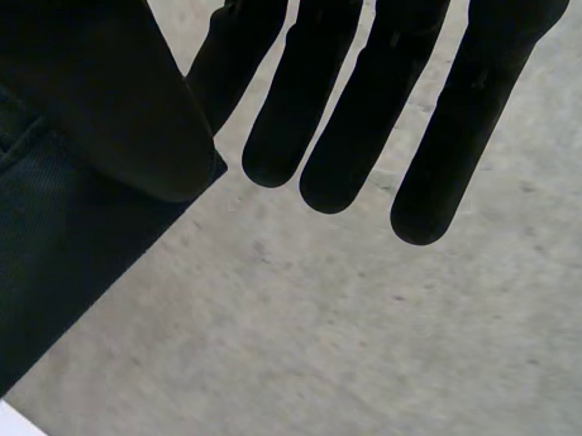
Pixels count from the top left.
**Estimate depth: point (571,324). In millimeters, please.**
Estimated at 640 millimeters.

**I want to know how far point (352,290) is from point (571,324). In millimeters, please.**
That's roughly 275 millimeters.

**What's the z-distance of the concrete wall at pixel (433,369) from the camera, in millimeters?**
Its depth is about 656 millimeters.

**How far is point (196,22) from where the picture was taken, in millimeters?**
Maybe 777 millimeters.

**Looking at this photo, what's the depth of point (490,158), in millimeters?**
Roughly 674 millimeters from the viewpoint.

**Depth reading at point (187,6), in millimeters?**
Maybe 778 millimeters.

